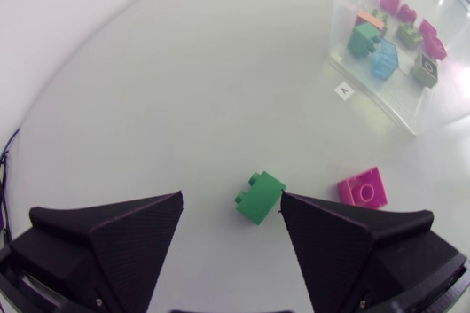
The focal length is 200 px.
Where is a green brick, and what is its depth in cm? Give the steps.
Location: (255, 202)
Edge pixels: (244, 214), (273, 177)
Size in pixels = sqrt((273 - 244)^2 + (214 - 177)^2) = 47 px
True size ≈ 3.1 cm
Distance = focal length * true size / size in pixels = 200 * 3.1 / 47 = 13.2 cm
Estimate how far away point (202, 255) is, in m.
0.147
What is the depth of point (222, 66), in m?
0.198
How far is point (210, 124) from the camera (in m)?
0.180
